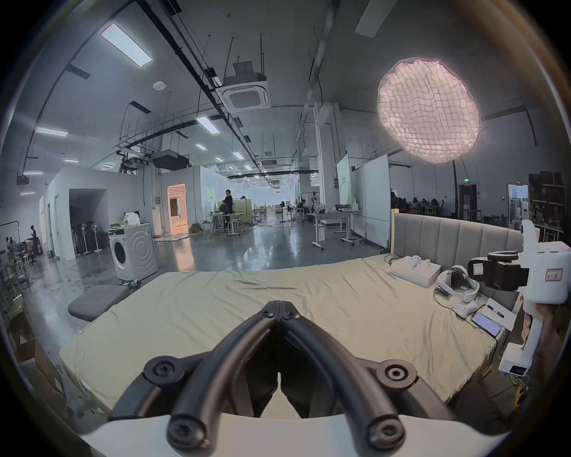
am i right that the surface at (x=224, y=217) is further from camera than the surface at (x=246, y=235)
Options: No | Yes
Yes
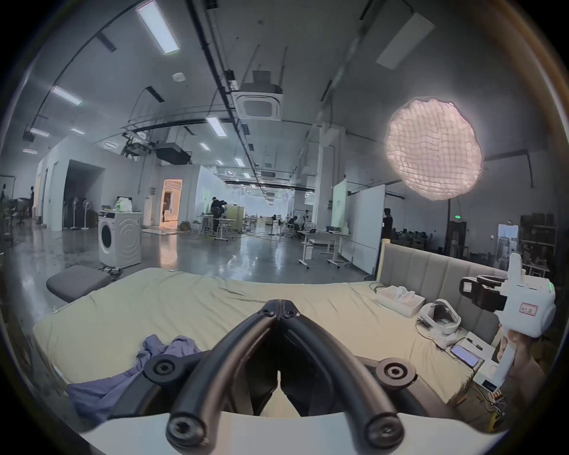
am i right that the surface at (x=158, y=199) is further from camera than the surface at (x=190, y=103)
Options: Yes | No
Yes
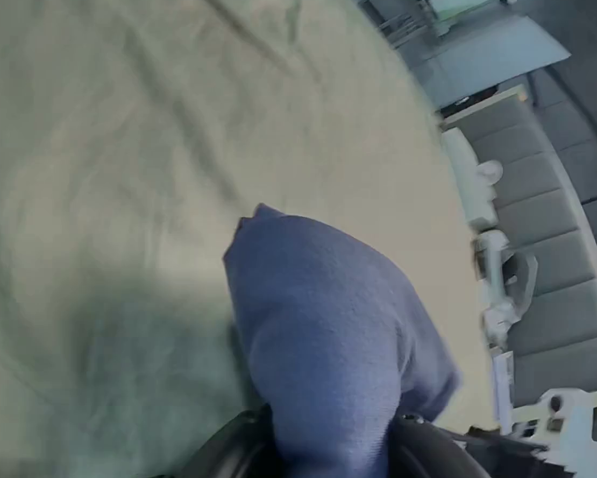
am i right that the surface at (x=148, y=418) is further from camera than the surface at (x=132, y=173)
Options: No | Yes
No
